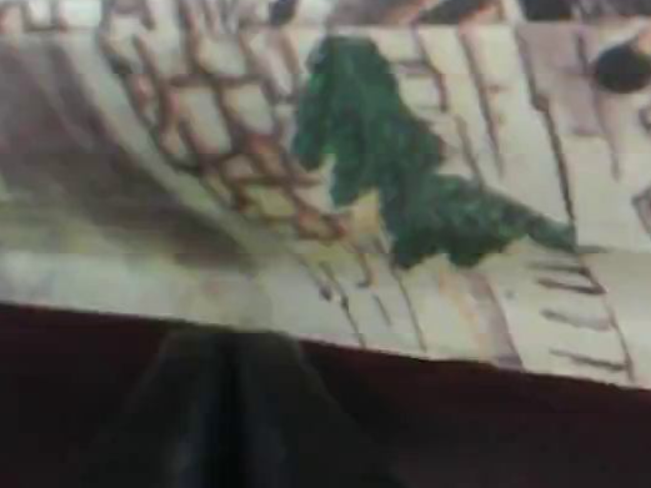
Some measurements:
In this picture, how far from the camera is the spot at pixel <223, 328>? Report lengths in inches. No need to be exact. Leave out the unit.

5

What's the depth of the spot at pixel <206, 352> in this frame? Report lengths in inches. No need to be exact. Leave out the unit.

4

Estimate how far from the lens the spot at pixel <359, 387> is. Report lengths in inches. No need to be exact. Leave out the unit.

5

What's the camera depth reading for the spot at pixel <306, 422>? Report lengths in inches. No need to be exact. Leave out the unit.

4

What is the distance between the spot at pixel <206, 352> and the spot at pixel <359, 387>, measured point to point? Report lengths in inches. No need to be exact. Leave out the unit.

1

